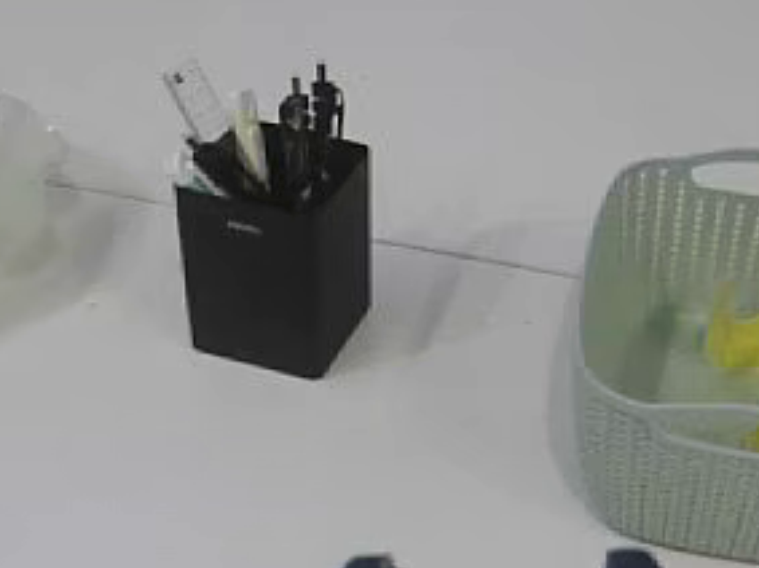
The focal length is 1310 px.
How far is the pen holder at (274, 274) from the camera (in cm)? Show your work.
Actual size ≈ 9.4 cm
Edge pixels: (183, 258), (368, 258)
Size in pixels = 368 − 183 = 185 px
Distance = focal length × actual size / size in pixels = 1310 × 9.4 / 185 = 66.6 cm
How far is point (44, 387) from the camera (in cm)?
65.7
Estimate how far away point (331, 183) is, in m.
0.651
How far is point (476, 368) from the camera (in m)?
0.685
